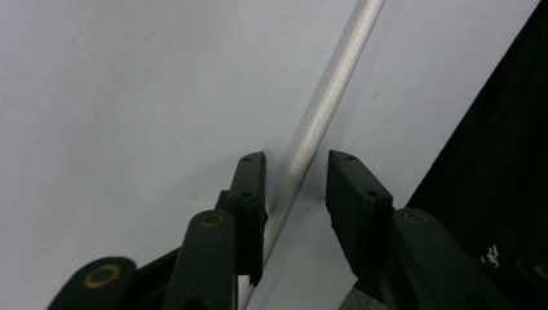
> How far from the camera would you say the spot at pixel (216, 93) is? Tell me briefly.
Its depth is about 10.9 cm.
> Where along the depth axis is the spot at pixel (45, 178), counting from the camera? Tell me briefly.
Close to 11.1 cm.
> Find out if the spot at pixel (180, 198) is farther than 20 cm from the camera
No.
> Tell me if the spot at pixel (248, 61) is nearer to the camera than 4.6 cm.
No.
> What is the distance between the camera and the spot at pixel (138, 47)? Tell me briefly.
Estimated at 10.6 cm.
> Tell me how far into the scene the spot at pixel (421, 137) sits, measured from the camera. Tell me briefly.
Depth: 11.4 cm.
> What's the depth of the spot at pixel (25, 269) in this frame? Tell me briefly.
It's 11.5 cm away.
